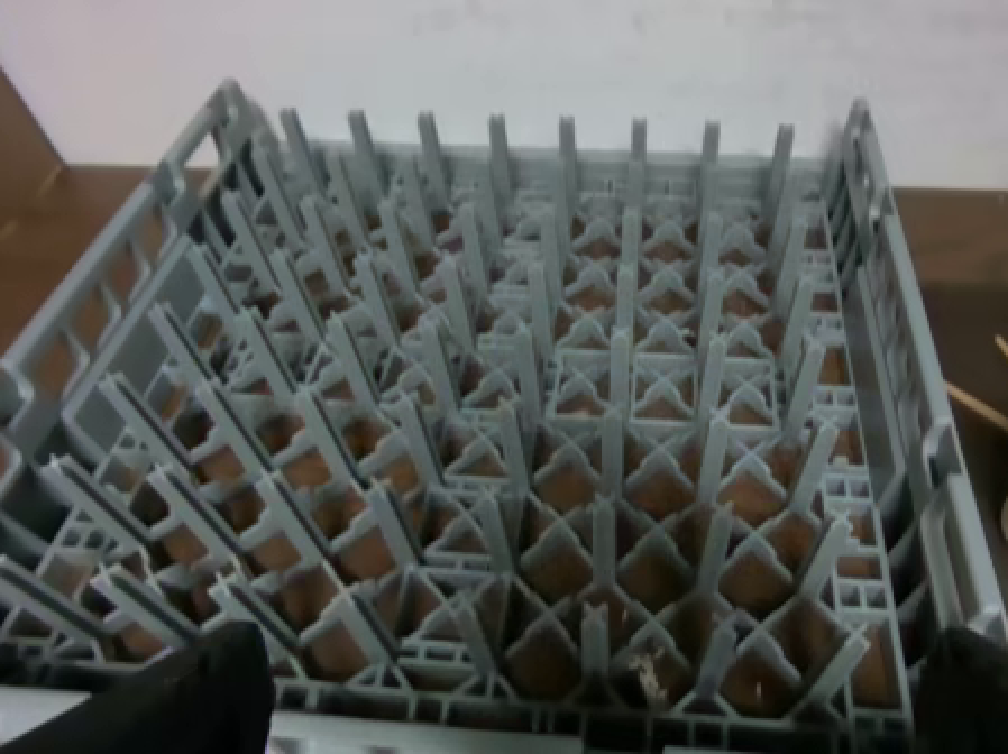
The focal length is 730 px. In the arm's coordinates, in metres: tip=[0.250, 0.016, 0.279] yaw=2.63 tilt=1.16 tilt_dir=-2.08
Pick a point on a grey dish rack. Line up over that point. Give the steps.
Grey dish rack: at (551, 447)
Going straight down, the gripper lands: below the picture
Gap right in the picture ≈ -0.029 m
Gap up in the picture ≈ 0.231 m
Picture right, in the arm's axes = (cos(yaw), sin(yaw)) = (cos(2.63), sin(2.63)) = (-0.872, 0.490)
Picture up, in the arm's axes = (-sin(yaw), cos(yaw)) = (-0.490, -0.872)
Move = gap right · picture right + gap up · picture up = -0.029 · (-0.872, 0.490) + 0.231 · (-0.490, -0.872) = (-0.088, -0.216) m
New position = tip + move = (0.250, 0.016) + (-0.088, -0.216) = (0.162, -0.200) m
Distance to move = √((-0.088)² + (-0.216)²) = 0.233 m
Lined up to begin with (within 0.02 m)? 0.233 ≥ 0.02, so no
